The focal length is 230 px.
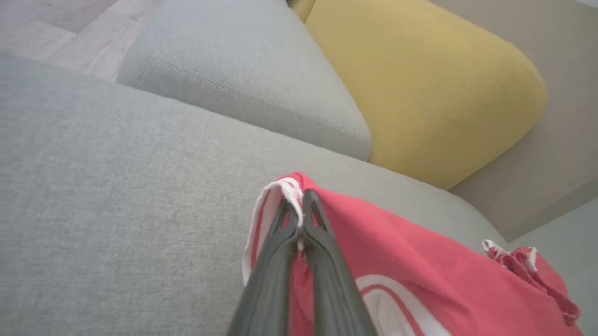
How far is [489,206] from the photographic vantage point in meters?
0.661

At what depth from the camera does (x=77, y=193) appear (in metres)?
0.131

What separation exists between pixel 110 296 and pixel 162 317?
0.027 meters

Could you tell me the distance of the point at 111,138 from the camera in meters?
0.169

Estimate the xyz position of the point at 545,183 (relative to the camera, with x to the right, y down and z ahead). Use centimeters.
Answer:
(64.5, 1.3, 56.7)

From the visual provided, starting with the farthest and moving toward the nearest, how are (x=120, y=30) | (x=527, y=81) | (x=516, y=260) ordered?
(x=120, y=30) > (x=527, y=81) > (x=516, y=260)

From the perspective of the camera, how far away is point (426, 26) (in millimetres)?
606

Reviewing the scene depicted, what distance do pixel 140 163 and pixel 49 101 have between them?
8.9 cm

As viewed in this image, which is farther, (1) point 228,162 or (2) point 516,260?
(2) point 516,260

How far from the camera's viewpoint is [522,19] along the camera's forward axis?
0.666 meters

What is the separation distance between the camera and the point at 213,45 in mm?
410

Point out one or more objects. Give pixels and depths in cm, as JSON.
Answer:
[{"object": "wooden floor", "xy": [70, 28], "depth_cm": 75.9}]

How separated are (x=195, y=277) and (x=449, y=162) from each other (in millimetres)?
671

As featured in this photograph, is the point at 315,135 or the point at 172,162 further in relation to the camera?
the point at 315,135

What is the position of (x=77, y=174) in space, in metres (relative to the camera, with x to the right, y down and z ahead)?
(-0.140, -0.002, 0.138)

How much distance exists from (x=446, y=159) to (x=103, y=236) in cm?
68.9

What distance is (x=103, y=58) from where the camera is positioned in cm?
75.5

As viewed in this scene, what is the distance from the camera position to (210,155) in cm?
20.8
